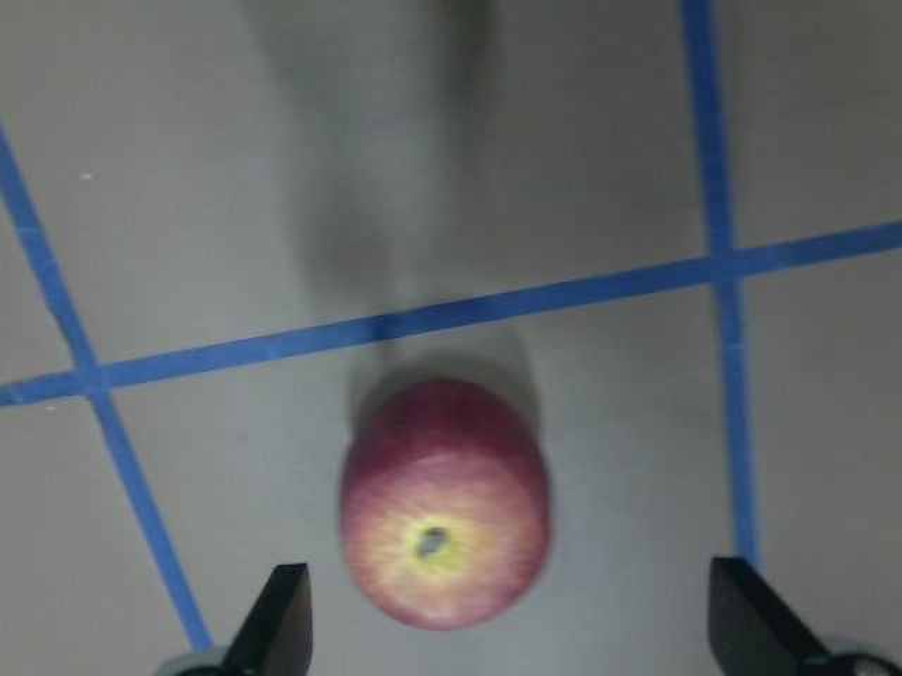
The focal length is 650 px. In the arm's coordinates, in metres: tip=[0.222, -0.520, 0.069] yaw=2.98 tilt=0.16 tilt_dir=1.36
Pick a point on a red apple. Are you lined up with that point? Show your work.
Red apple: at (446, 527)
Where the gripper would land: (497, 492)
Offset right in the picture ≈ -0.016 m
Offset up in the picture ≈ -0.010 m
Picture right, in the arm's axes = (cos(yaw), sin(yaw)) = (cos(2.98), sin(2.98)) = (-0.987, 0.161)
Picture up, in the arm's axes = (-sin(yaw), cos(yaw)) = (-0.161, -0.987)
Move = offset right · picture right + offset up · picture up = -0.016 · (-0.987, 0.161) + (-0.010) · (-0.161, -0.987) = (0.017, 0.007) m
Goal = tip + move = (0.222, -0.520) + (0.017, 0.007) = (0.239, -0.513) m
Length of the move = √(0.017² + 0.007²) = 0.018 m
Lined up (within 0.02 m)? 0.018 < 0.02, so yes
